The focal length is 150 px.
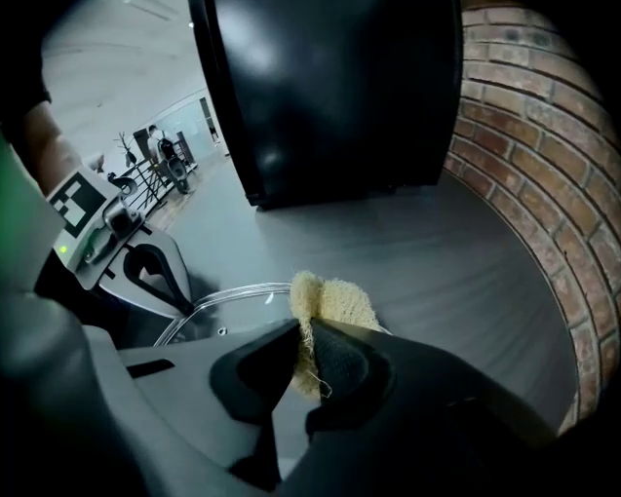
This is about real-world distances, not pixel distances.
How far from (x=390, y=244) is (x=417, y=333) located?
0.116m

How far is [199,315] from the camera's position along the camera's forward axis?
0.145 meters

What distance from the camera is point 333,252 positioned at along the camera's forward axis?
0.189 meters

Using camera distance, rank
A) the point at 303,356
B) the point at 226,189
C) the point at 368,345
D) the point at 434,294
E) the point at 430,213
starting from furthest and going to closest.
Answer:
the point at 226,189 > the point at 430,213 > the point at 434,294 > the point at 303,356 > the point at 368,345

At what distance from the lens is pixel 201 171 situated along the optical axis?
6.911 feet

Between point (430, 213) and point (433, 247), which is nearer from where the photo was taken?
point (433, 247)

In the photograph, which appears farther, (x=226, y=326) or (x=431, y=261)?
(x=431, y=261)

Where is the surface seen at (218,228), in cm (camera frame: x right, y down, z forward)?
(-17.0, -3.6, 24.5)

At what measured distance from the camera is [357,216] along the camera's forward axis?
22.8 cm

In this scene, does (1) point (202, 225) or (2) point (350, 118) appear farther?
(1) point (202, 225)

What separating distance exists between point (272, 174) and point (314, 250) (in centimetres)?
14.2

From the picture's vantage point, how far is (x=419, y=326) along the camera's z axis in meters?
0.120

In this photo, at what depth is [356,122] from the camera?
0.535 ft

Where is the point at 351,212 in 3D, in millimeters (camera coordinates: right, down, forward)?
(68, -59, 236)

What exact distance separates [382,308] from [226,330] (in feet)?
0.550

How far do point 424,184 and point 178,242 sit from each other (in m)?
0.506

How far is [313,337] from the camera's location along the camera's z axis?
102 millimetres

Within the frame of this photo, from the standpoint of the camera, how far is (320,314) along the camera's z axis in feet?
0.377

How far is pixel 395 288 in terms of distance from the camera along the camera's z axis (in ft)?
0.490

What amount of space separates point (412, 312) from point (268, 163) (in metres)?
0.273

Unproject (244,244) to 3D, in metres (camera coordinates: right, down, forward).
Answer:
(-0.102, -0.006, 0.214)

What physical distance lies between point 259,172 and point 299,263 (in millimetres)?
160

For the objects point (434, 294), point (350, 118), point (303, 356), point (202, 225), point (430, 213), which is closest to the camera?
point (303, 356)
